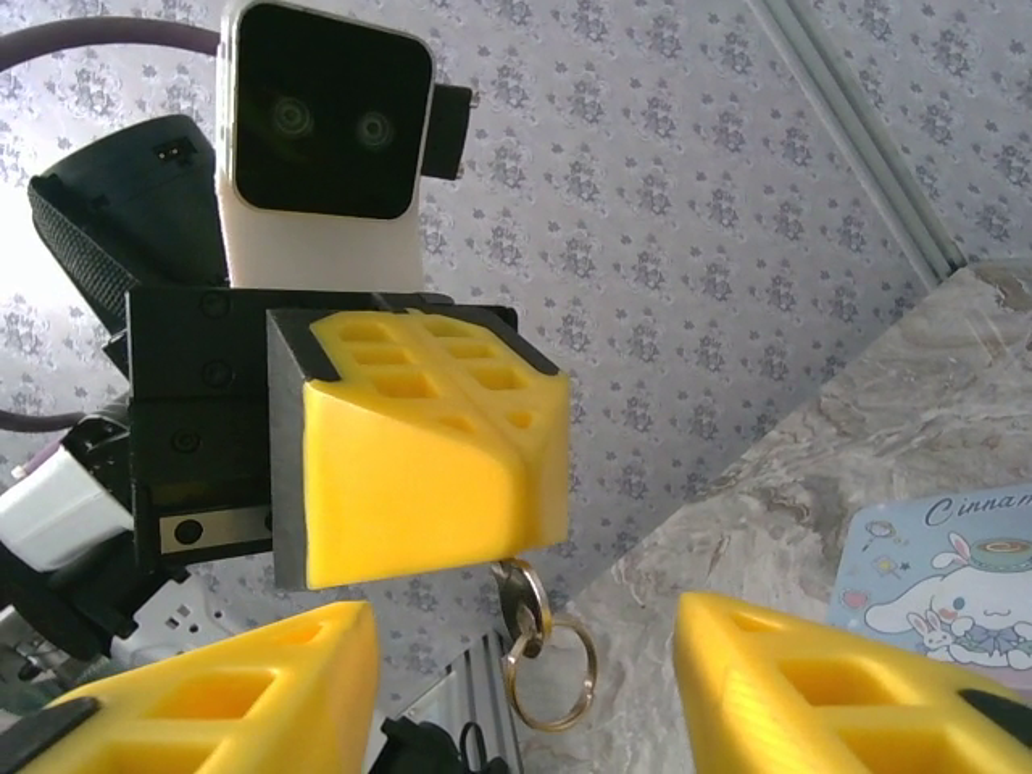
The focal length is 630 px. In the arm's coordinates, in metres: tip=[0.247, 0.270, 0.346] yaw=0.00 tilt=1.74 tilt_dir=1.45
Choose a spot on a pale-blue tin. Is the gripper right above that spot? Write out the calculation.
Pale-blue tin: pixel (953, 582)
Going straight down, the gripper lands at: (525, 626)
Offset right in the picture ≈ 0.110 m
Offset up in the picture ≈ 0.225 m
Picture right, in the arm's axes = (cos(yaw), sin(yaw)) = (cos(0.00), sin(0.00)) = (1.000, 0.000)
Picture up, in the arm's axes = (-sin(yaw), cos(yaw)) = (0.000, 1.000)
Move = offset right * picture right + offset up * picture up = 0.110 * (1.000, 0.000) + 0.225 * (0.000, 1.000) = (0.110, 0.225) m
Target = tip + move = (0.247, 0.270) + (0.110, 0.225) = (0.357, 0.495) m
Length of the move = sqrt(0.110^2 + 0.225^2) = 0.250 m
Lined up (within 0.02 m)? 0.250 >= 0.02, so no
